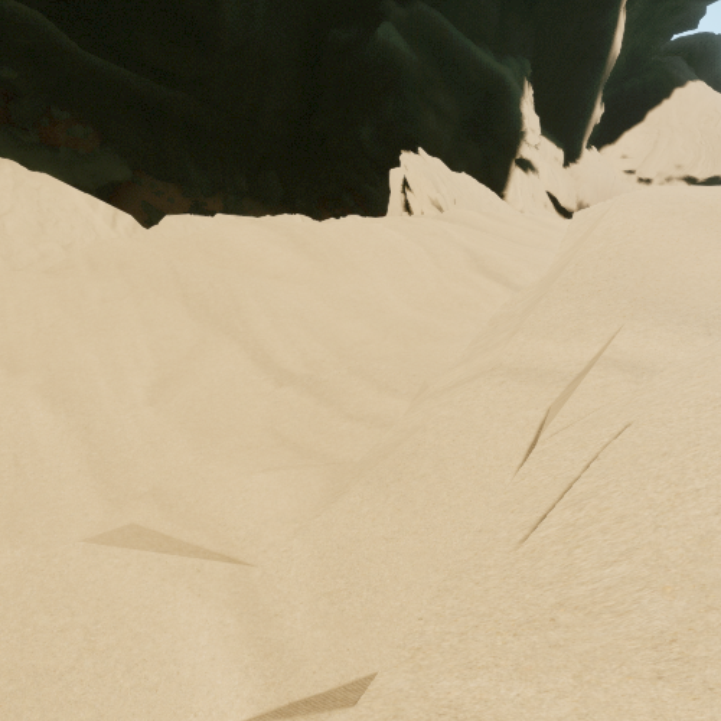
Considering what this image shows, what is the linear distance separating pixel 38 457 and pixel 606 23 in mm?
47734

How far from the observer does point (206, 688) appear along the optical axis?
6.72 feet

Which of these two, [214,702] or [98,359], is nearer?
[214,702]

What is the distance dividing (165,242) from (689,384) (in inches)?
325

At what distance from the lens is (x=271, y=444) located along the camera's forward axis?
4105 mm

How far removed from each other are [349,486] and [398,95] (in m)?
26.6

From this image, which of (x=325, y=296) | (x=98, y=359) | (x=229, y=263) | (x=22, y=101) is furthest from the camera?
(x=22, y=101)

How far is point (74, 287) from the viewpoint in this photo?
21.5 feet

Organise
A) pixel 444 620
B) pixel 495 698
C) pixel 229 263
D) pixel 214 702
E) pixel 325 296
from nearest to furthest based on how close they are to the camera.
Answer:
pixel 495 698 → pixel 444 620 → pixel 214 702 → pixel 325 296 → pixel 229 263

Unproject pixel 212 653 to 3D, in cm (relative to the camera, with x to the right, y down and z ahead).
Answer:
(-69, 139, 217)

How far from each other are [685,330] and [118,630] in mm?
3384

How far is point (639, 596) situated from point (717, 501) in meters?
0.39

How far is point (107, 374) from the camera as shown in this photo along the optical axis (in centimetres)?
526

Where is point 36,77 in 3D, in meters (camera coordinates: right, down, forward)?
(-13.52, -11.88, 21.52)

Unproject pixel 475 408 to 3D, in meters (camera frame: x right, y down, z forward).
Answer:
(0.72, 0.30, 2.79)

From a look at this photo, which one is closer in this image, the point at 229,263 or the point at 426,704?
the point at 426,704

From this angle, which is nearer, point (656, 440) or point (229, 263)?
point (656, 440)

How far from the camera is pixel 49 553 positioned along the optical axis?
2736mm

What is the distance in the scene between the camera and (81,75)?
22405mm

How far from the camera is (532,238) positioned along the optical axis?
26.2 feet

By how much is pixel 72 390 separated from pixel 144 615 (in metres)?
3.42

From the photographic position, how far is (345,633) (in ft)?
7.20

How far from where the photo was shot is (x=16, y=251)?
9262 mm
